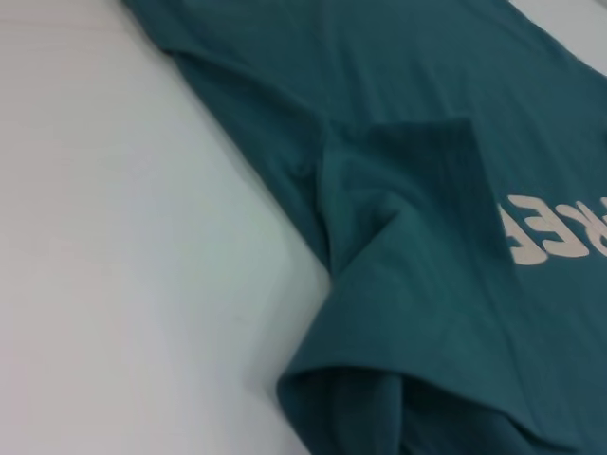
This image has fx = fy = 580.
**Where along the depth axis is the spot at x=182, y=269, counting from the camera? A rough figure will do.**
Around 24 cm

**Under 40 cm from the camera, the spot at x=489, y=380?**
Yes

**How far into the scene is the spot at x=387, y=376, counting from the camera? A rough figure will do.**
Around 22 cm

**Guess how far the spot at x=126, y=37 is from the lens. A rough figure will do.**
Around 36 cm

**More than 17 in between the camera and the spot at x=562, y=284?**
No

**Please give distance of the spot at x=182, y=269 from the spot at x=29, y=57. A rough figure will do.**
Around 16 cm

